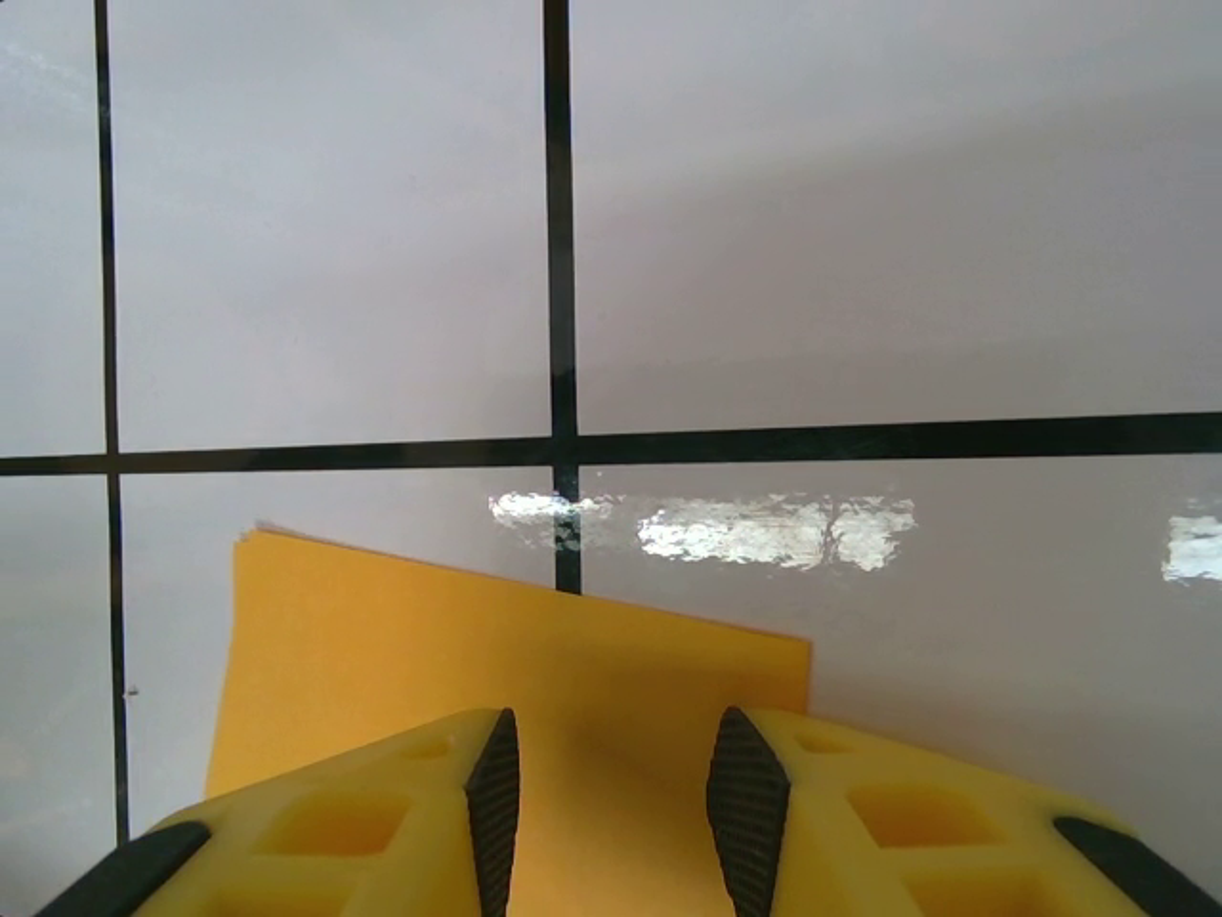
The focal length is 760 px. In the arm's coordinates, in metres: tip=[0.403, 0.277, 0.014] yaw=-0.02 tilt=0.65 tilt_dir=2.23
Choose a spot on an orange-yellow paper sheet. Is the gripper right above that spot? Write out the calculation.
Orange-yellow paper sheet: at (358, 648)
Spot straight below the gripper: (641, 734)
Error right in the picture ≈ -0.048 m
Error up in the picture ≈ 0.007 m
Picture right, in the arm's axes = (cos(yaw), sin(yaw)) = (cos(-0.02), sin(-0.02)) = (1.000, -0.020)
Picture up, in the arm's axes = (-sin(yaw), cos(yaw)) = (0.020, 1.000)
Move = error right × picture right + error up × picture up = -0.048 × (1.000, -0.020) + 0.007 × (0.020, 1.000) = (-0.048, 0.008) m
Target = tip + move = (0.403, 0.277) + (-0.048, 0.008) = (0.355, 0.285) m
Distance to move = √((-0.048)² + 0.008²) = 0.049 m
Lined up (within 0.02 m)? 0.049 ≥ 0.02, so no
